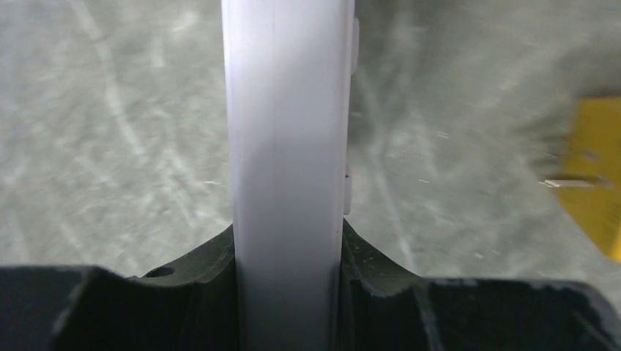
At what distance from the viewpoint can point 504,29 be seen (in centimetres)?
15.2

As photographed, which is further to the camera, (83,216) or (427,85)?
(83,216)

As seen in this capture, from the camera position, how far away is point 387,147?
18.3 centimetres

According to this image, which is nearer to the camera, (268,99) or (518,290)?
(518,290)

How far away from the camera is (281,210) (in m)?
0.084

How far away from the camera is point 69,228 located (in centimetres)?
23.3

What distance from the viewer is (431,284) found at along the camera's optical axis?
35 millimetres

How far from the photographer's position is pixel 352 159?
7.41 inches

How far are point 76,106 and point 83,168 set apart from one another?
0.043 metres

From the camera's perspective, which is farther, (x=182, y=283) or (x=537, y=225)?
(x=537, y=225)

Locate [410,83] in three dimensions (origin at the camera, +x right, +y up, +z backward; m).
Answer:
(0.053, 0.050, -0.167)

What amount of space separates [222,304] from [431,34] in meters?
0.153

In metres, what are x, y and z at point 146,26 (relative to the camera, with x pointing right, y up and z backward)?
(-0.087, 0.081, -0.167)

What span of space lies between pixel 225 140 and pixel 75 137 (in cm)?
9.9

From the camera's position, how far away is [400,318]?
4.6cm

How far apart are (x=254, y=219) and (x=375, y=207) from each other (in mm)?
129

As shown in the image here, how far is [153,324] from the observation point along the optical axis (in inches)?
1.98

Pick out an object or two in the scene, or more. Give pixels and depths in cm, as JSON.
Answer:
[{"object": "white socket block", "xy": [289, 131], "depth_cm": 7.7}]
